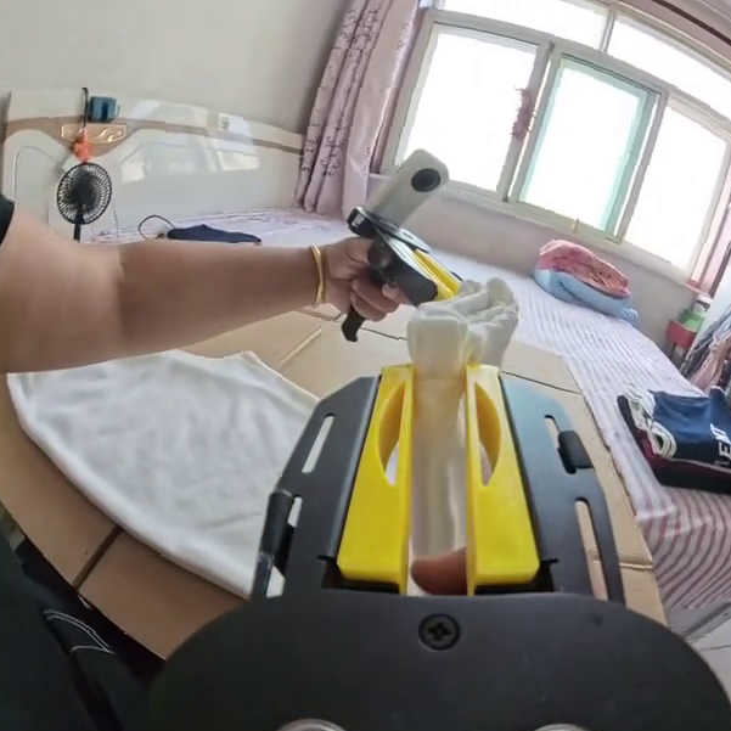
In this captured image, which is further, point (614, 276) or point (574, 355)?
point (614, 276)

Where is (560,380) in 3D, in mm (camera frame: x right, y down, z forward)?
(685, 50, 1080)

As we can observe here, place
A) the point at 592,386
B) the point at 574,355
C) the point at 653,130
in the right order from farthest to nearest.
the point at 653,130
the point at 574,355
the point at 592,386

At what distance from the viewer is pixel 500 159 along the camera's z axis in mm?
3018

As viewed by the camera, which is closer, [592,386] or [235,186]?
[592,386]

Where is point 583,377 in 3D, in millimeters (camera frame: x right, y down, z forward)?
(855, 46, 1169)

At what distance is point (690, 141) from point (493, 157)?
91.28 inches

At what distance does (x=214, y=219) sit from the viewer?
7.387 feet

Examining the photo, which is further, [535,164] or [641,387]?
[535,164]

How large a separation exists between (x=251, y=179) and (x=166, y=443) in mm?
2751

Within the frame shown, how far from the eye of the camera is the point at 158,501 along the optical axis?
46.8cm

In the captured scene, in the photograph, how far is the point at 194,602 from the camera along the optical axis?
1.203 feet

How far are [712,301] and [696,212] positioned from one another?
1.162 metres

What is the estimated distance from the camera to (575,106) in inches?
99.47

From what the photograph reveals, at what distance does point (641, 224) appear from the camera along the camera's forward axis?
8.802 feet

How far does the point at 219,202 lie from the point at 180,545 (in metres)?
2.637

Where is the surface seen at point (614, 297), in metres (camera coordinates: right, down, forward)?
(1.999, -0.582, 2.258)

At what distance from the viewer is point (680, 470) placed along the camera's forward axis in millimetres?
646

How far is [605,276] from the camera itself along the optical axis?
228.7cm

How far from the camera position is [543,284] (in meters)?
2.536

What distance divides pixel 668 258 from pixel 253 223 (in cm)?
416.5

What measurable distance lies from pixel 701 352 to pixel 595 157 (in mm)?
2294

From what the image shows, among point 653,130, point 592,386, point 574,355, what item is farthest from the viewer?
point 653,130
